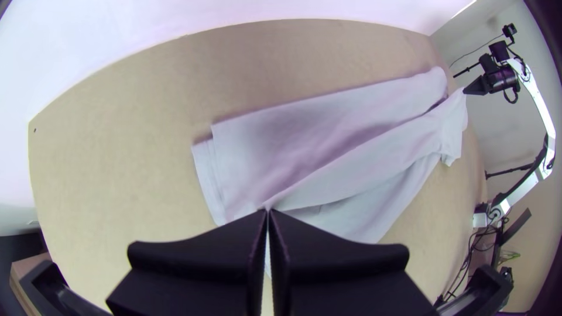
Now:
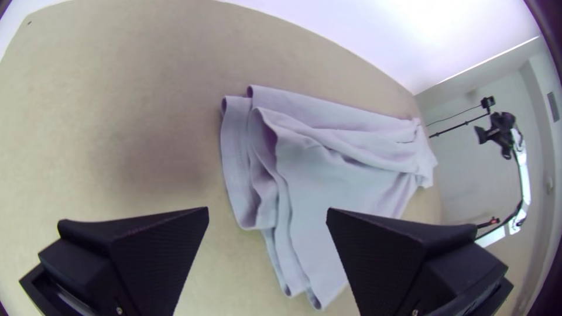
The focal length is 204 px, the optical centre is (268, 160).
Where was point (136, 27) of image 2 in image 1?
[114, 108]
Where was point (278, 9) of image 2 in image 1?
[234, 15]
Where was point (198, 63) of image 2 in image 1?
[169, 120]
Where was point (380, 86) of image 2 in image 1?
[379, 44]
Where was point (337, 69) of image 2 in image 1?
[315, 51]
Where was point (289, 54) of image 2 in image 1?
[252, 64]
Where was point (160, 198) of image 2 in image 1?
[172, 229]
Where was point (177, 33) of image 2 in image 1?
[146, 98]
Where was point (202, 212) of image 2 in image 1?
on the gripper
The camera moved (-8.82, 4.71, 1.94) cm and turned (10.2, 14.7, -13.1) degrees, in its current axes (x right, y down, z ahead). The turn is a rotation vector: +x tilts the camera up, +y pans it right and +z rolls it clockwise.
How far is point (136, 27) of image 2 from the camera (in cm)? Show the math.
Same point in image 1: (114, 108)
Lens distortion: too large to triangulate
Depth by eye ≈ 12.9 cm
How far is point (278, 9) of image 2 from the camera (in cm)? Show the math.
Same point in image 1: (234, 15)
Lens distortion: too large to triangulate
Depth by eye ≈ 25.1 cm
